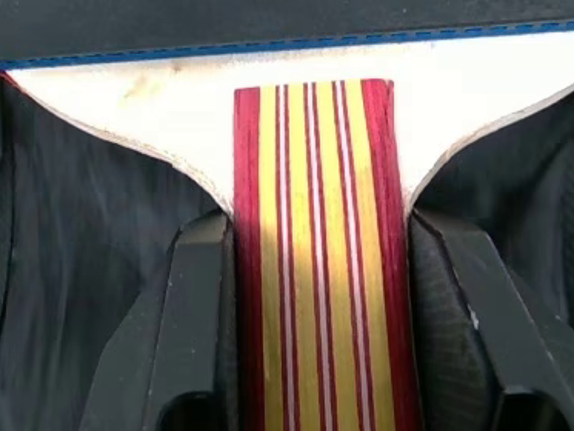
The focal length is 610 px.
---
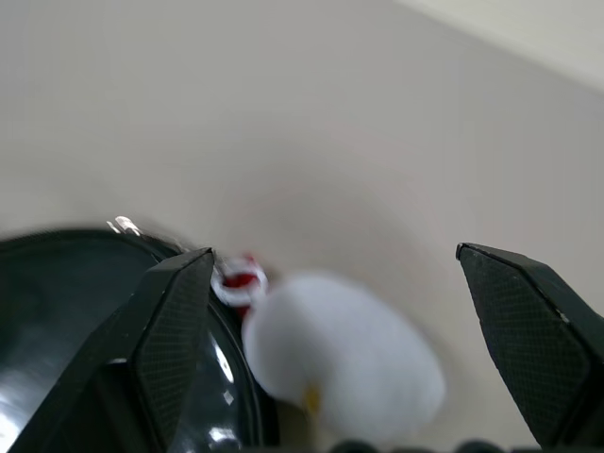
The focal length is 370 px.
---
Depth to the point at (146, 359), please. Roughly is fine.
~6 cm
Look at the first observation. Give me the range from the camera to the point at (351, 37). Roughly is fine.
~10 cm
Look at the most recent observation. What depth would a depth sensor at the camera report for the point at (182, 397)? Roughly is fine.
~8 cm
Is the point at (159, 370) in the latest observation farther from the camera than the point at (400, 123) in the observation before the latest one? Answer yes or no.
no
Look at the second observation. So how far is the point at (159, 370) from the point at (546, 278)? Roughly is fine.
~8 cm
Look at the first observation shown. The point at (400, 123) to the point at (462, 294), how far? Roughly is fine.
~3 cm
